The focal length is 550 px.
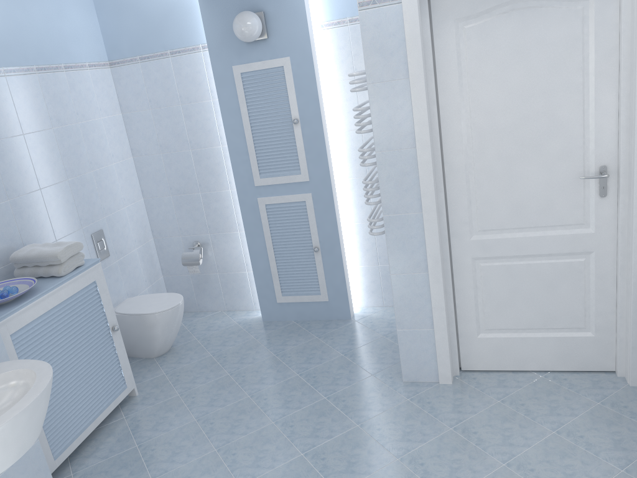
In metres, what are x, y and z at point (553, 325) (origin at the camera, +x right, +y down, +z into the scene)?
(1.26, 0.46, 2.96)

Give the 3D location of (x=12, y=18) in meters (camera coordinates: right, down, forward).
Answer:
(-1.79, -1.29, 3.23)

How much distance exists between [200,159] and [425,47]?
2081 millimetres

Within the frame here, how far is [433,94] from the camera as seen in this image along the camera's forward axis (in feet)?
8.80

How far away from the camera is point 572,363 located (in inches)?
118

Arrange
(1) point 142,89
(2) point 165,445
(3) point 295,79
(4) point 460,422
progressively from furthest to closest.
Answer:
(1) point 142,89 > (3) point 295,79 > (2) point 165,445 > (4) point 460,422

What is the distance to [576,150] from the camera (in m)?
2.65

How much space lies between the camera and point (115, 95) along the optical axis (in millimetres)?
4114

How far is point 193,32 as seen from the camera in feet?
12.6

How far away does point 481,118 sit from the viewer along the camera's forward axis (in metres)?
2.71

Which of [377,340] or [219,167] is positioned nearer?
[377,340]

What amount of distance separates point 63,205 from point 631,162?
3226mm

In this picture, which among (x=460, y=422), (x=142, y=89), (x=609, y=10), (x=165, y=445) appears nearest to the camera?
(x=609, y=10)

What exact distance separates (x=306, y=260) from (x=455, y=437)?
170 cm

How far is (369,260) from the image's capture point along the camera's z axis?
160 inches

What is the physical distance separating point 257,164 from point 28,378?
209cm

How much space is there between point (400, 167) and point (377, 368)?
4.21 ft

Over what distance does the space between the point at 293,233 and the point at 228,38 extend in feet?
4.49

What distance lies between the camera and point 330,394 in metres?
3.17

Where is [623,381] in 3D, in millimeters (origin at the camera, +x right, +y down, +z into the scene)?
(1589, 740, 2872)

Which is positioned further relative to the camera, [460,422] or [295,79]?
[295,79]

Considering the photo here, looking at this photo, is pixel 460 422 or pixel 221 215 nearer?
pixel 460 422

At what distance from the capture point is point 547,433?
2589 mm
